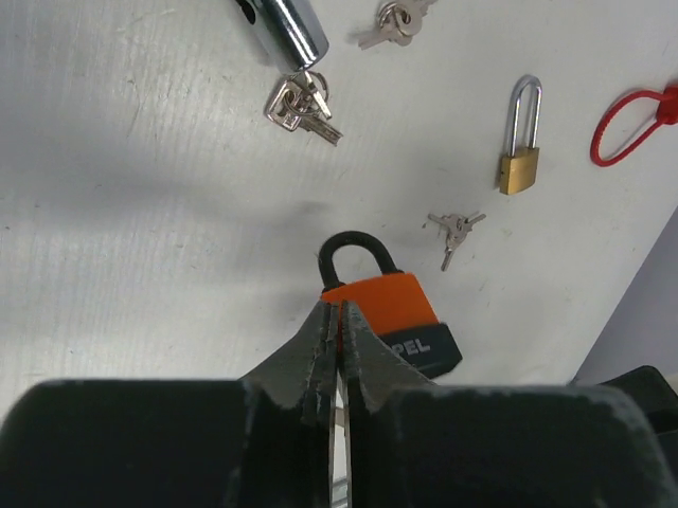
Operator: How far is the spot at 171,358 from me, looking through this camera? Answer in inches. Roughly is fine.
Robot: 8 in, roughly.
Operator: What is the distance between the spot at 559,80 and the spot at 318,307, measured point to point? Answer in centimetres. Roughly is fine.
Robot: It's about 25 cm.
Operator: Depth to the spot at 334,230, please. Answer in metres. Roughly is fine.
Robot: Depth: 0.22 m.
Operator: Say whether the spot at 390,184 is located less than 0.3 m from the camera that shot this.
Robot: Yes
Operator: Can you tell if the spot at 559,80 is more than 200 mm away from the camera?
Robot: Yes
